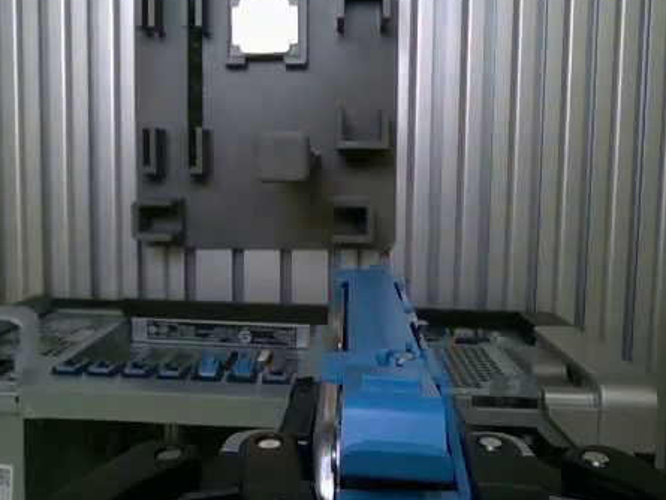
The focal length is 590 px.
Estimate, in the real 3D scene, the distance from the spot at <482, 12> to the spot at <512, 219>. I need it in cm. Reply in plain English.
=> A straight line from the spot at <482, 12> to the spot at <512, 219> would be 16.4 centimeters long.
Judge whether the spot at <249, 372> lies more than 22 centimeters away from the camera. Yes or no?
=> yes
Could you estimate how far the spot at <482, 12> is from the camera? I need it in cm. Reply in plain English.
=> From the lens, the spot at <482, 12> is about 44.9 centimeters away.
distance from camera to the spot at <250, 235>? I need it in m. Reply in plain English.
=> Relative to the camera, the spot at <250, 235> sits at a depth of 0.468 meters.
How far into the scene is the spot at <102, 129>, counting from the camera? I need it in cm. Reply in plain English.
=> Measured from the camera, the spot at <102, 129> is 46.4 centimeters away.
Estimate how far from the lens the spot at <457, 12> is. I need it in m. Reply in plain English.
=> The range from the camera to the spot at <457, 12> is 0.450 meters.
